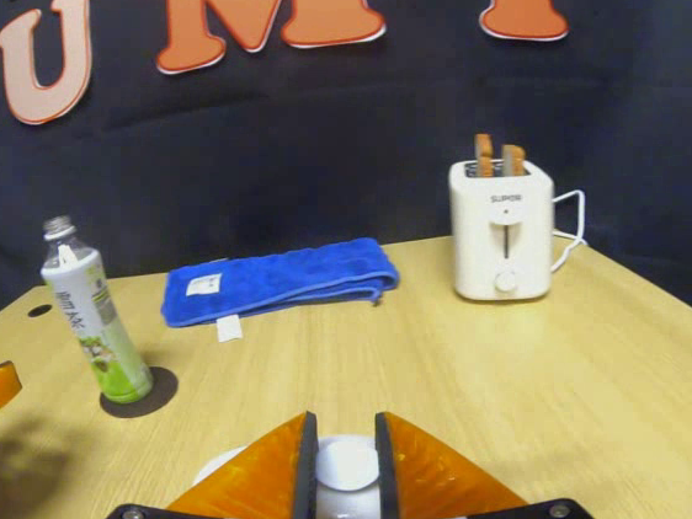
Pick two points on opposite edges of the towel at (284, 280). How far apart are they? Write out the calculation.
Physical size: about 36.3 cm
Edges: (164, 296), (394, 266)
Size in the image = sqrt((394 - 164)^2 + (296 - 266)^2) = 232 px
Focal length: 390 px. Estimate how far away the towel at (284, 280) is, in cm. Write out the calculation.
Distance from the camera = focal length * physical size / size in the image = 390 * 36.3 / 232 = 61.0 cm
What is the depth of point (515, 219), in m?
0.437
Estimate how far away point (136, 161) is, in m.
0.652
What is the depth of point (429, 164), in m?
0.695
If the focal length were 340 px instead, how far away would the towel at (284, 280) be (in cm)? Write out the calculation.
Distance from the camera = focal length * physical size / size in the image = 340 * 36.3 / 232 = 53.2 cm
